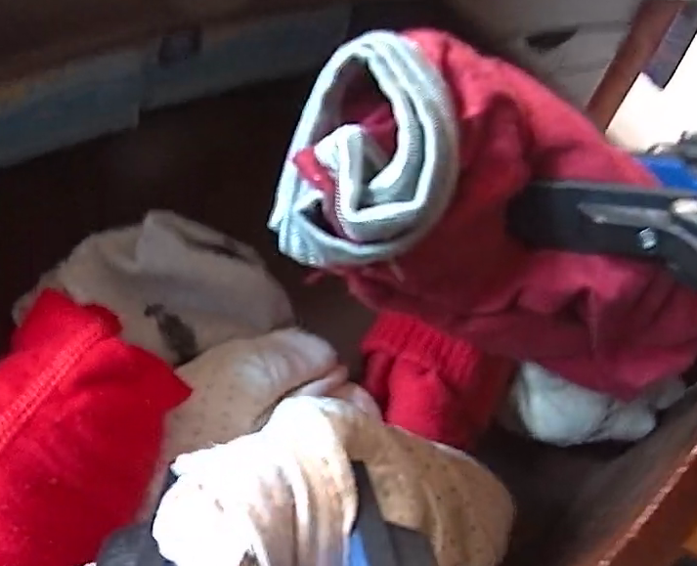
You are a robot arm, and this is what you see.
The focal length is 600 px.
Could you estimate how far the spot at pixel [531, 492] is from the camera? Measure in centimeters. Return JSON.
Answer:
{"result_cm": 20.9}
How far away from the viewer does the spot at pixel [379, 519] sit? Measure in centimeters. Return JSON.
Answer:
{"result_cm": 9.8}
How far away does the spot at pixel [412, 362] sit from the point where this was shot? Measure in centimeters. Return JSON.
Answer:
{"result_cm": 20.1}
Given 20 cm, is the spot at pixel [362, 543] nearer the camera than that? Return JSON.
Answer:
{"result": true}
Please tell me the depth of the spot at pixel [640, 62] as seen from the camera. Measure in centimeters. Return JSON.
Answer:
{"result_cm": 52.1}
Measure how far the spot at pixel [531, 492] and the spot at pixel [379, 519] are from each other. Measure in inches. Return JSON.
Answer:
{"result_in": 5.3}
